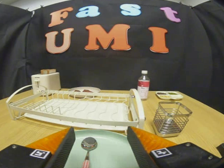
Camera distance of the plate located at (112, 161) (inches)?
6.9
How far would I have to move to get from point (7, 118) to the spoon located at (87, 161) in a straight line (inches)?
14.1
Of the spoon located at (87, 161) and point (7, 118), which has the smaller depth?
spoon located at (87, 161)
